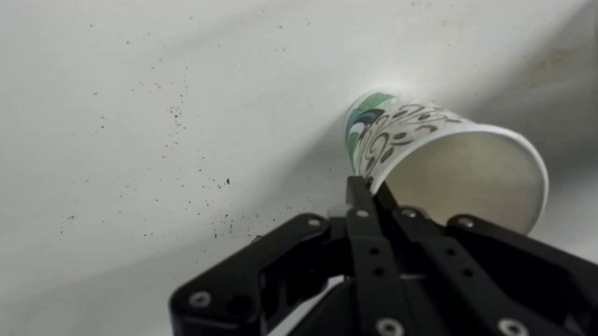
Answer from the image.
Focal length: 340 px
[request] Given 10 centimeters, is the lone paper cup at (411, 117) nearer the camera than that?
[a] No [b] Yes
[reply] a
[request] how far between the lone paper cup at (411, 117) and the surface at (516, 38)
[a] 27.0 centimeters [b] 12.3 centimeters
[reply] b
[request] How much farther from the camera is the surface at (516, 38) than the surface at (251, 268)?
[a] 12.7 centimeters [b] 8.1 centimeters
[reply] a
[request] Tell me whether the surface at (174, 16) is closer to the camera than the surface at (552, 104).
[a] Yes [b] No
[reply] a
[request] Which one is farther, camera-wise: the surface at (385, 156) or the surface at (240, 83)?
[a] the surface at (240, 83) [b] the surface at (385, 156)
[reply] a
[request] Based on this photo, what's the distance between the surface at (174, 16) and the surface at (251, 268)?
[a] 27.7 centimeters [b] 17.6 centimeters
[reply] b
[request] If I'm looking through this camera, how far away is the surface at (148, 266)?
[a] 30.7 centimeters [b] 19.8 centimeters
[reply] a
